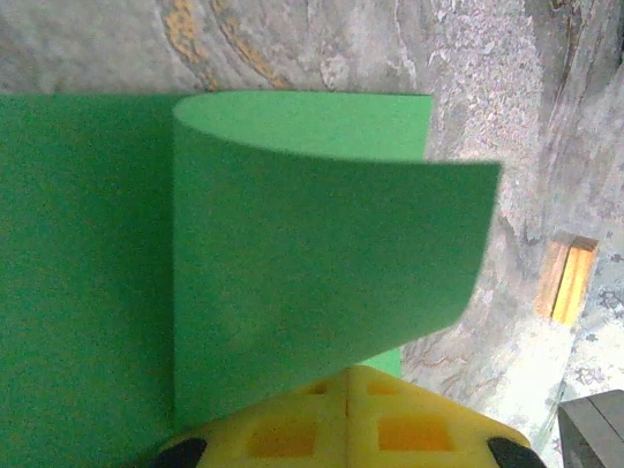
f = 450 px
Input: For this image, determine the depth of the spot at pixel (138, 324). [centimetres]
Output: That's 5.6 centimetres.
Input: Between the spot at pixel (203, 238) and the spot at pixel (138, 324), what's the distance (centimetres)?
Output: approx 1.3 centimetres
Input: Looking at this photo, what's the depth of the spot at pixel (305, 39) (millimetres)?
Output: Maybe 64 millimetres.
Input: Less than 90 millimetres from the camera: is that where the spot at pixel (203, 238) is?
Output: yes
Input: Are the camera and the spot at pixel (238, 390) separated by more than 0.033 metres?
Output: yes
